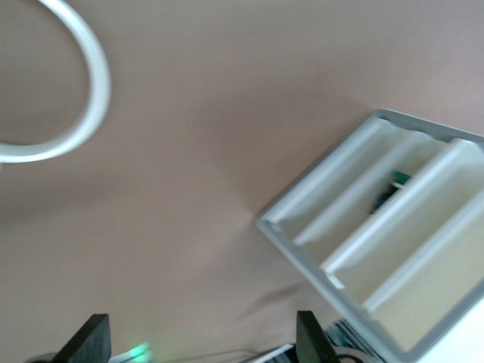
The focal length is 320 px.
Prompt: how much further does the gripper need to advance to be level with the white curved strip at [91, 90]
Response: In the pointing direction, the distance still to close between the jaws and the white curved strip at [91, 90] is 17.9 cm.

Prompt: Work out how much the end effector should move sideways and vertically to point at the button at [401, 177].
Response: Lining up the fingers on the button at [401, 177] means moving them 27.5 cm right and 6.8 cm up.

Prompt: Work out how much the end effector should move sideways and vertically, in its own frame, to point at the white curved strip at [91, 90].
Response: The sideways and vertical offset from the gripper's axis to the white curved strip at [91, 90] is 12.9 cm left and 16.1 cm up.

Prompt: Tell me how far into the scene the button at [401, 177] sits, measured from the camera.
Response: The button at [401, 177] lies at roughly 47.5 cm from the camera.

